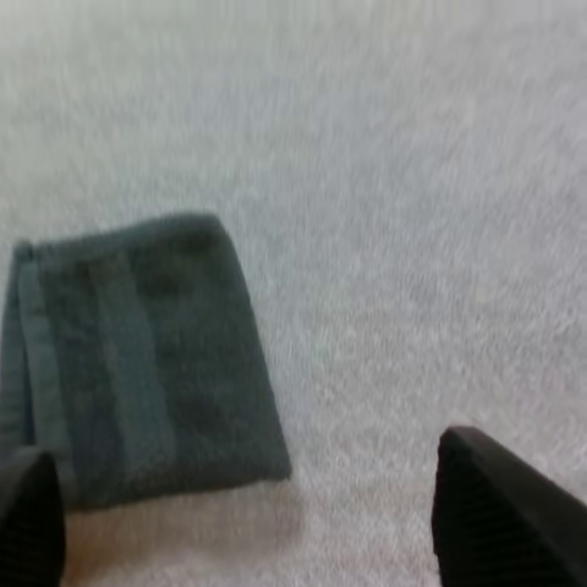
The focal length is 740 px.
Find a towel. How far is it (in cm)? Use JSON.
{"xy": [135, 376], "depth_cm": 38.7}
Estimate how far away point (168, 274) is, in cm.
40.3
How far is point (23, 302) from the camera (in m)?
0.40
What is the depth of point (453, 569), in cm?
9.9
